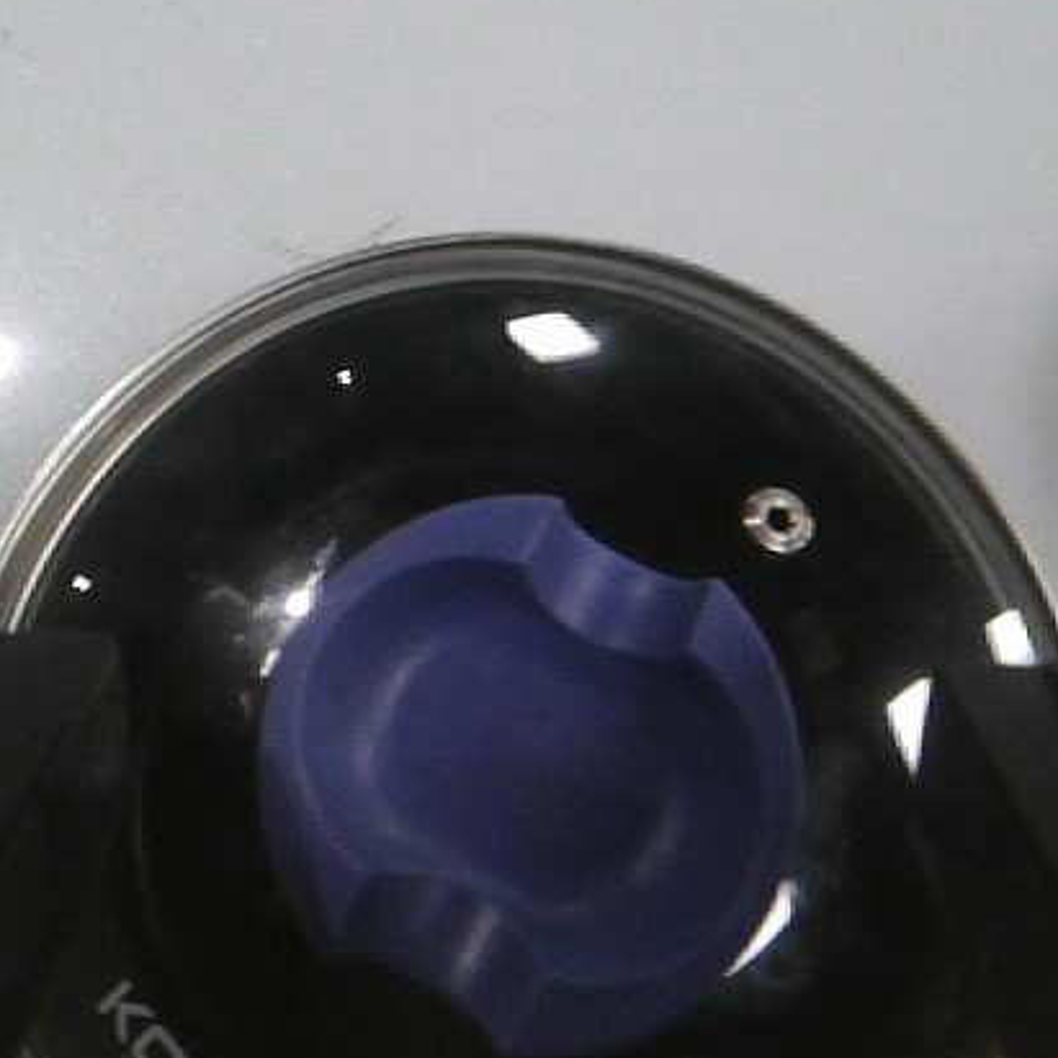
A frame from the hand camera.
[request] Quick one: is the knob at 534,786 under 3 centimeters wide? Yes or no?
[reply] no
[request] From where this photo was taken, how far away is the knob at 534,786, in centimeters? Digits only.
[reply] 14.0
